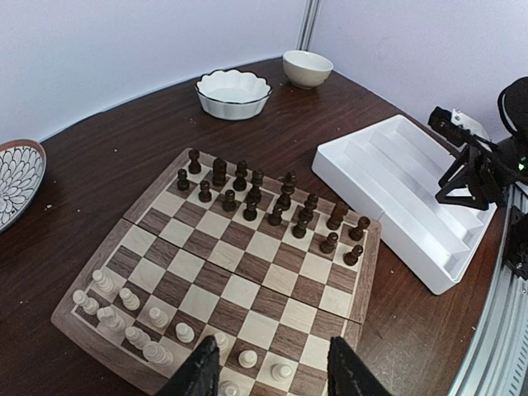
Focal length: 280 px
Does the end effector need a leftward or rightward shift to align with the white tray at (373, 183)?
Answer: right
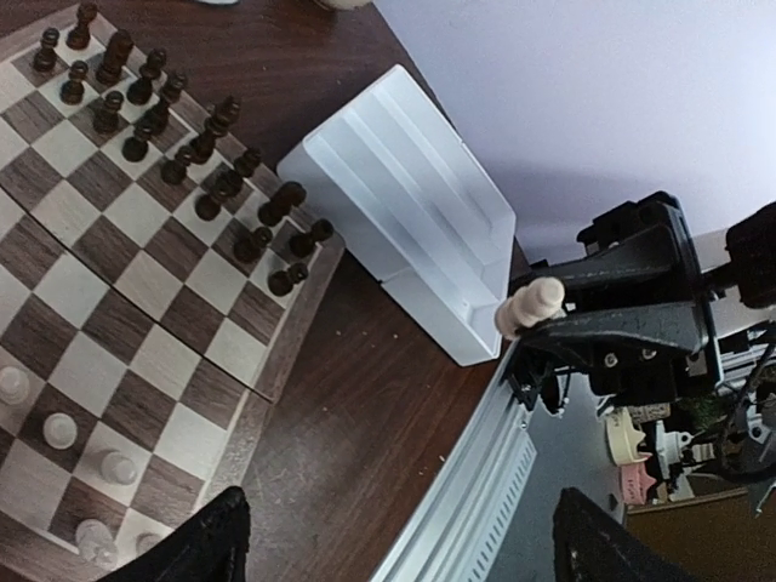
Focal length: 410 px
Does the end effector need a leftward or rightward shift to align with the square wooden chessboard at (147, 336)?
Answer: left
